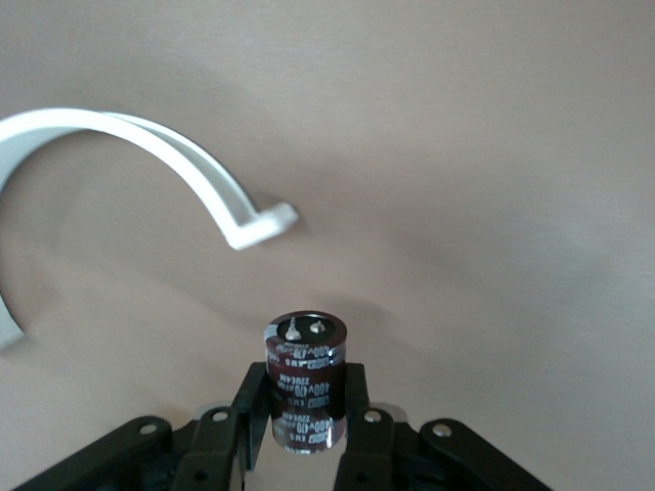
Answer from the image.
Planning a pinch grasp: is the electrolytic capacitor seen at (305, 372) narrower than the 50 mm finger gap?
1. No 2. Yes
2
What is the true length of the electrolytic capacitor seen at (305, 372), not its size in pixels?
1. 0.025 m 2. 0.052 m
2
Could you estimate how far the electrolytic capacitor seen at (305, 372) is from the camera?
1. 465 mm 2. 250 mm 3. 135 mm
3
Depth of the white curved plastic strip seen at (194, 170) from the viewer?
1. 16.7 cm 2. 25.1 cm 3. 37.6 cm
1
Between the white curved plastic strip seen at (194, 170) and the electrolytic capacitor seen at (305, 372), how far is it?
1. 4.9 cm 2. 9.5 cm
2
